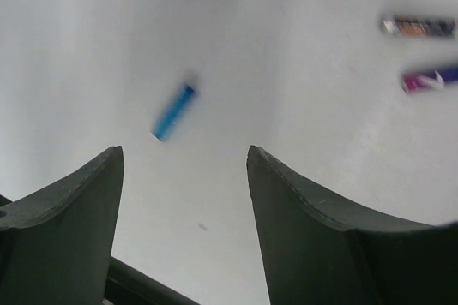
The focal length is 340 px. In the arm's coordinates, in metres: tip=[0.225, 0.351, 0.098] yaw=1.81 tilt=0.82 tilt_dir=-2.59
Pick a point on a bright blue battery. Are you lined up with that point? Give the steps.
Bright blue battery: at (186, 93)
Going straight down, the gripper lands at: (225, 127)
Error right in the picture ≈ -0.025 m
Error up in the picture ≈ 0.023 m
Picture right, in the arm's axes = (cos(yaw), sin(yaw)) = (cos(1.81), sin(1.81)) = (-0.237, 0.972)
Picture up, in the arm's axes = (-sin(yaw), cos(yaw)) = (-0.972, -0.237)
Move = error right × picture right + error up × picture up = -0.025 × (-0.237, 0.972) + 0.023 × (-0.972, -0.237) = (-0.016, -0.030) m
New position = tip + move = (0.225, 0.351) + (-0.016, -0.030) = (0.209, 0.321) m
Distance to move = √((-0.016)² + (-0.030)²) = 0.034 m
Lined up (within 0.02 m)? 0.034 ≥ 0.02, so no
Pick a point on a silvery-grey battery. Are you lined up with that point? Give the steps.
Silvery-grey battery: at (400, 25)
Going straight down, the gripper lands at: (225, 127)
Error right in the picture ≈ 0.099 m
Error up in the picture ≈ 0.061 m
Picture right, in the arm's axes = (cos(yaw), sin(yaw)) = (cos(1.81), sin(1.81)) = (-0.237, 0.972)
Picture up, in the arm's axes = (-sin(yaw), cos(yaw)) = (-0.972, -0.237)
Move = error right × picture right + error up × picture up = 0.099 × (-0.237, 0.972) + 0.061 × (-0.972, -0.237) = (-0.083, 0.082) m
New position = tip + move = (0.225, 0.351) + (-0.083, 0.082) = (0.142, 0.433) m
Distance to move = √((-0.083)² + 0.082²) = 0.117 m
Lined up (within 0.02 m)? 0.117 ≥ 0.02, so no
